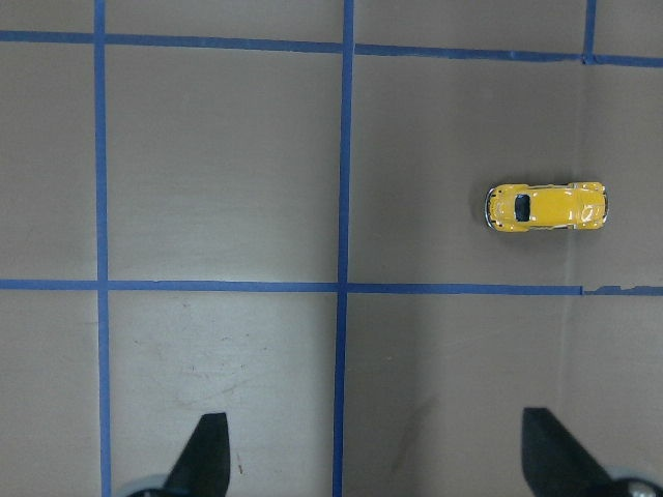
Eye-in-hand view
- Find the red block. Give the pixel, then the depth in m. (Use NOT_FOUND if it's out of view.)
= NOT_FOUND
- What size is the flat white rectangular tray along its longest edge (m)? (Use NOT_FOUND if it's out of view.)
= NOT_FOUND
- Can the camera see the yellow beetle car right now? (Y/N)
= Y.
